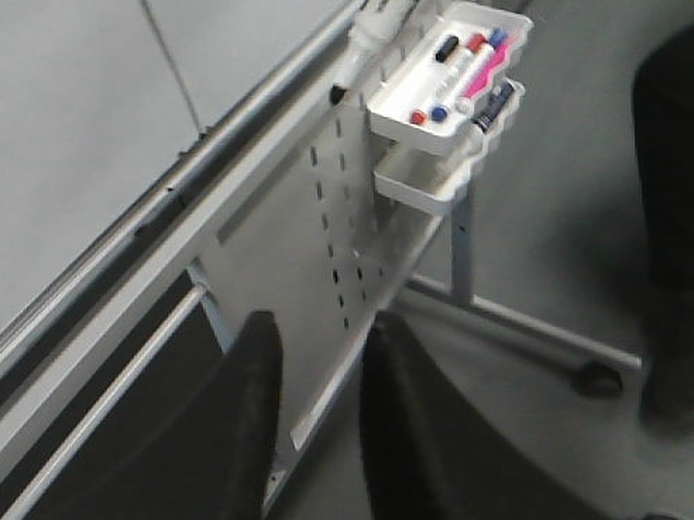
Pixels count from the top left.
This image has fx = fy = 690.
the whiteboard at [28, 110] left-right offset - 12.9 cm to the left
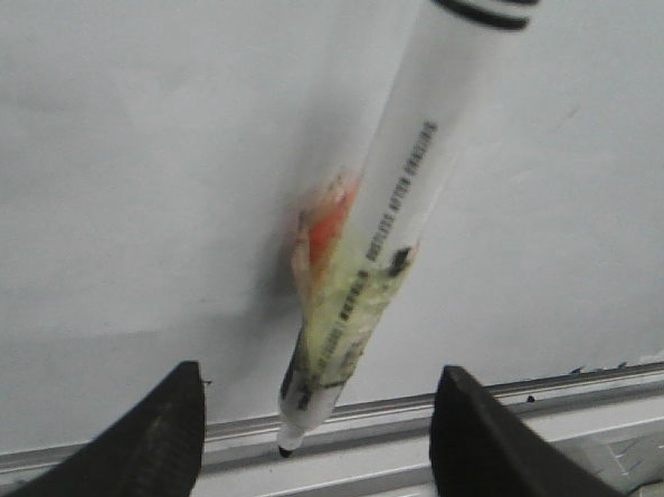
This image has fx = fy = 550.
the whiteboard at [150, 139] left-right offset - 3.2 cm to the left
